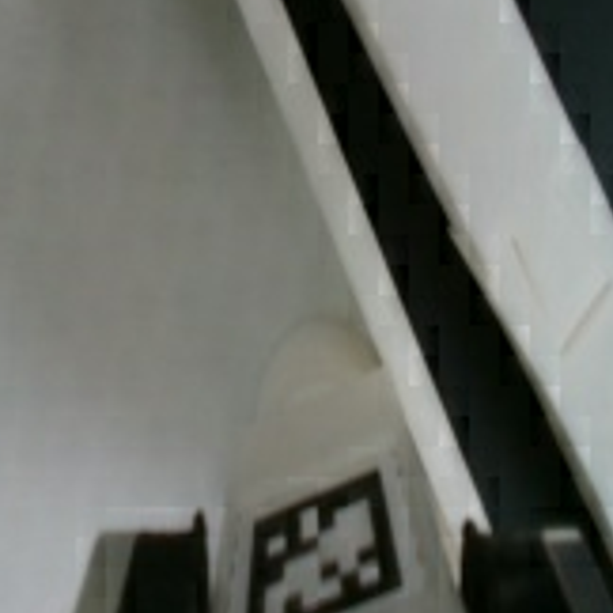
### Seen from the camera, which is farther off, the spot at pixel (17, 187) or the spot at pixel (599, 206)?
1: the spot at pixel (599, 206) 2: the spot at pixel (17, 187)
2

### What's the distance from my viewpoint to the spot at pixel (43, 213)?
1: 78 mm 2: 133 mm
2

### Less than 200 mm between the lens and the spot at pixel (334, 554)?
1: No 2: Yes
2

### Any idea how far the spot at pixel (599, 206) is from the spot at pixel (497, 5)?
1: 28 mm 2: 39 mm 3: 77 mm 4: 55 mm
1

